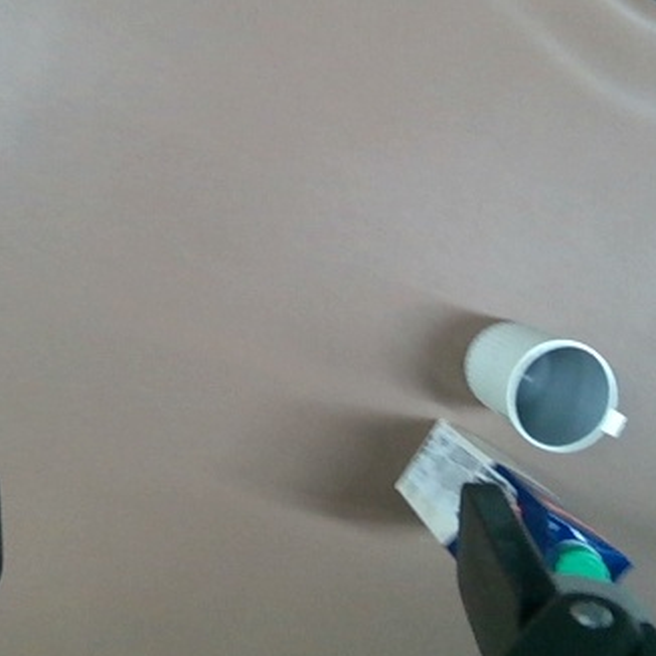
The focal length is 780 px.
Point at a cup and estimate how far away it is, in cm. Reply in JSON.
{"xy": [548, 383], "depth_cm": 65.6}
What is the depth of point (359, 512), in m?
0.655
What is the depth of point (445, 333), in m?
0.656
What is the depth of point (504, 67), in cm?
65.0
